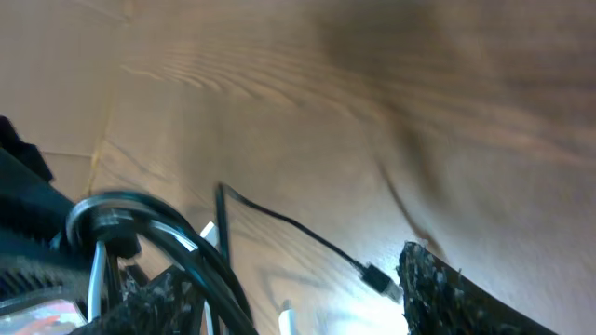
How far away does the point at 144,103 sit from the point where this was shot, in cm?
Approximately 67 centimeters

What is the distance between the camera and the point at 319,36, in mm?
Approximately 363 millimeters

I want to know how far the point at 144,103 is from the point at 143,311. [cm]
Approximately 70 centimeters

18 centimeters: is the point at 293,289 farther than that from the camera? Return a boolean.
True

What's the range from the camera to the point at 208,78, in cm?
Approximately 51 centimeters

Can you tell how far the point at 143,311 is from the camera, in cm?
Approximately 7 centimeters

